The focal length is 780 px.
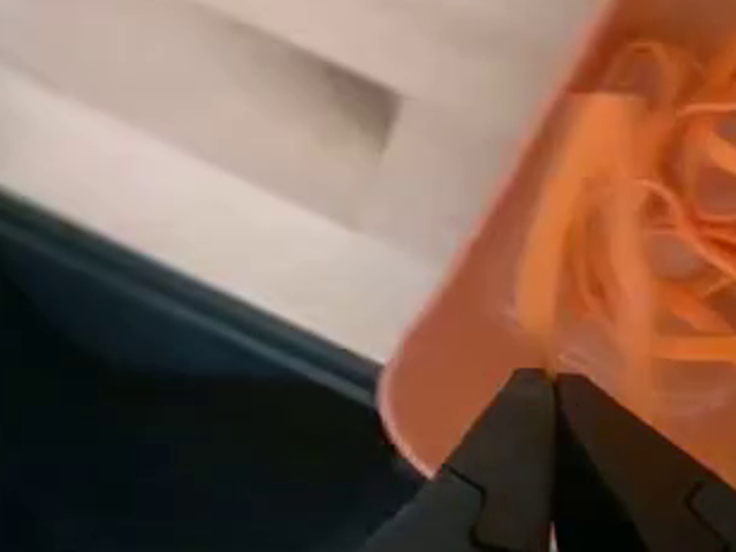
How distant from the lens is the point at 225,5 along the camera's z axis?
0.210 m

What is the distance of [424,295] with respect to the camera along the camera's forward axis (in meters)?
0.236

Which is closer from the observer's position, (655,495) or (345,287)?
(655,495)

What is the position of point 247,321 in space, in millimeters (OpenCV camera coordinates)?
(-39, 15, 269)

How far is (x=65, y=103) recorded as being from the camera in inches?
9.76

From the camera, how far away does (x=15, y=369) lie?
328 millimetres

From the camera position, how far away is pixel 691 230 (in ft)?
0.547

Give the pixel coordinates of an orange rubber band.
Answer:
(557, 264)

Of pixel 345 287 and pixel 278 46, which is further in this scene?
pixel 345 287

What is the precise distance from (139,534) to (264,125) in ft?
0.700

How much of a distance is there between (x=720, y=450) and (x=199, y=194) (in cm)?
17.0

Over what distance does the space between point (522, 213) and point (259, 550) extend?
0.708 feet

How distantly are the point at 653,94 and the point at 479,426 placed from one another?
10.9 cm

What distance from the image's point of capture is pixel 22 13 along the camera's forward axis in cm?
23.6

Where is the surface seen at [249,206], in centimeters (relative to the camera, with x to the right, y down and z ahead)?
(-3.5, -2.1, 24.2)

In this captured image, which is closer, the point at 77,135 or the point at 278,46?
the point at 278,46

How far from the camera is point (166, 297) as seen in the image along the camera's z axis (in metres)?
0.277

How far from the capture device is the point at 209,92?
0.743ft
